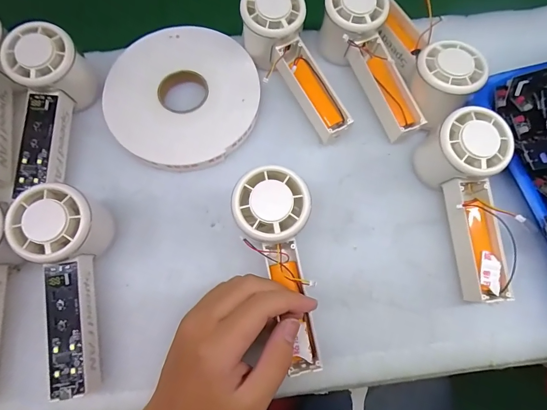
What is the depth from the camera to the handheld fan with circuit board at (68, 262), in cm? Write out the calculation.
Opposite edges: (41, 183), (95, 389)
Real size parallel to the image plane ≈ 15.9 cm
Size in pixels = √((95 − 41)² + (389 − 183)²) = 213 px
Focal length ≈ 340 px
Depth = focal length × real size ÷ size in pixels = 340 × 15.9 ÷ 213 = 25.4 cm
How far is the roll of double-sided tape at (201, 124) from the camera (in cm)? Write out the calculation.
Opposite edges: (102, 97), (260, 97)
Real size parallel to the image plane ≈ 15.0 cm
Size in pixels = 260 − 102 = 158 px
Depth = focal length × real size ÷ size in pixels = 340 × 15.0 ÷ 158 = 32.3 cm
